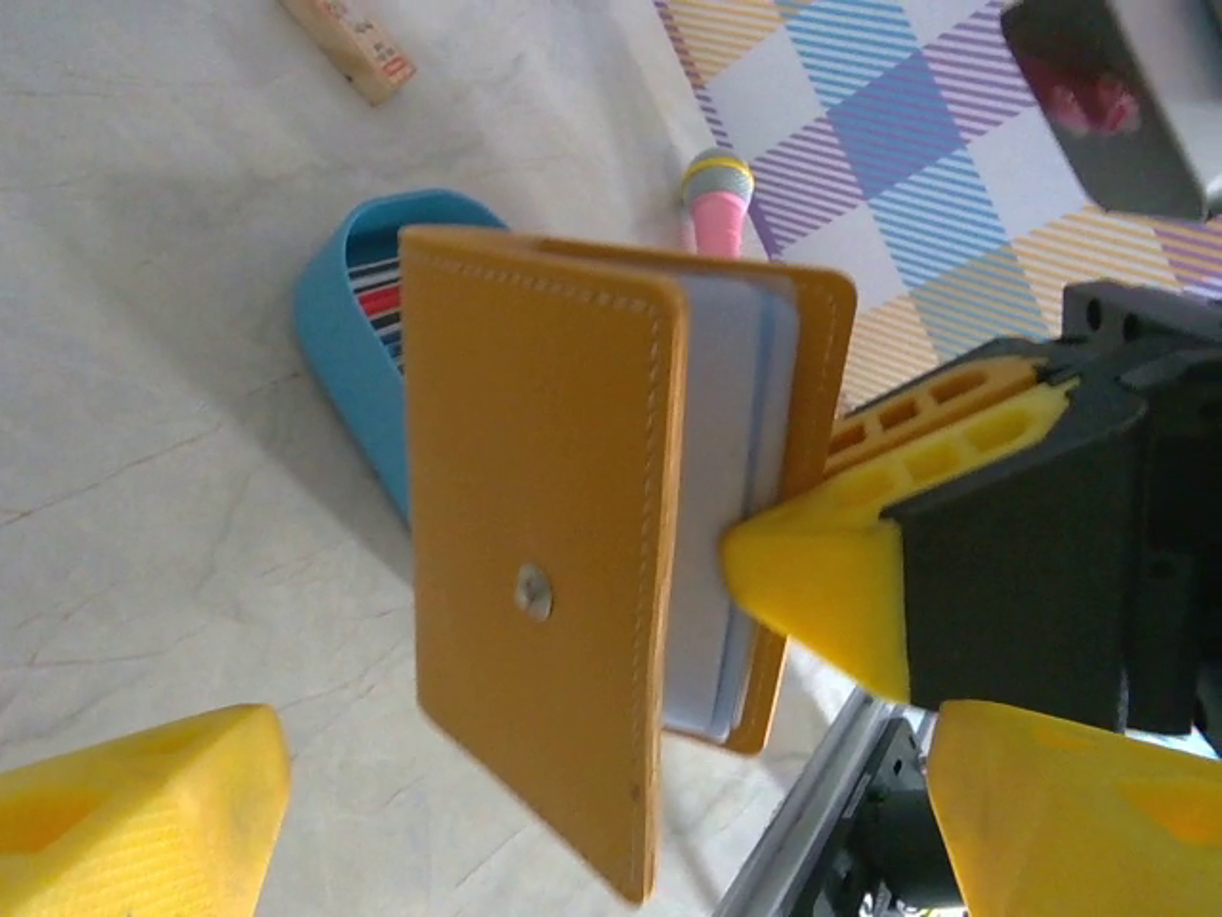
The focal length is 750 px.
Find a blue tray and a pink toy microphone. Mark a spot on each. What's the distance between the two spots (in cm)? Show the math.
Blue tray: at (350, 354), depth ≈ 25.6 cm
Pink toy microphone: at (718, 182), depth ≈ 53.2 cm
Offset across the image ≈ 23.5 cm
Depth offset = 53.2 - 25.6 = 27.6 cm
Straight-line distance = √(offset across the image² + depth offset²) = √(23.5² + 27.6²) = 36.2 cm
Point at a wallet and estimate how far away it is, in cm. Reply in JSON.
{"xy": [613, 402], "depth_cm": 10.7}
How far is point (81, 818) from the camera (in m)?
0.065
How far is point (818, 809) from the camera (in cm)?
42.5
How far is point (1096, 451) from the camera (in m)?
0.103
